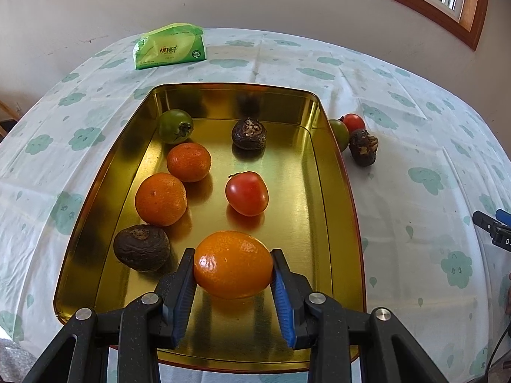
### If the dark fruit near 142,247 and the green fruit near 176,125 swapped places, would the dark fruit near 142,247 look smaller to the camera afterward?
Yes

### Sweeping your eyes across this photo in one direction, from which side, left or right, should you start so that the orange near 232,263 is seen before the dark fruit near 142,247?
Right

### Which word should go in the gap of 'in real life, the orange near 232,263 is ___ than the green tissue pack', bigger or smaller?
Smaller

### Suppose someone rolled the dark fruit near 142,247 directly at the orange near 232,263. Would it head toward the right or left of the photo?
Right

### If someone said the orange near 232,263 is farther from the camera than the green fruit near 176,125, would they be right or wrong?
Wrong

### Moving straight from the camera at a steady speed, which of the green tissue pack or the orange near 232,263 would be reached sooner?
The orange

